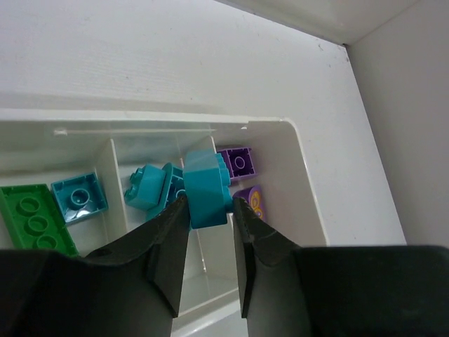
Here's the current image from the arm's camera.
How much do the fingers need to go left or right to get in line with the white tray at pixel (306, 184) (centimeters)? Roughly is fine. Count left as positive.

-9

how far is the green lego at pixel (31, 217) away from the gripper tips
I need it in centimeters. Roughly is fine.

13

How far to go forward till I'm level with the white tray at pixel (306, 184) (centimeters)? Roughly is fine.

8

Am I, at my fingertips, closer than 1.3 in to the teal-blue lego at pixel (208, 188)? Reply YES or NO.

YES

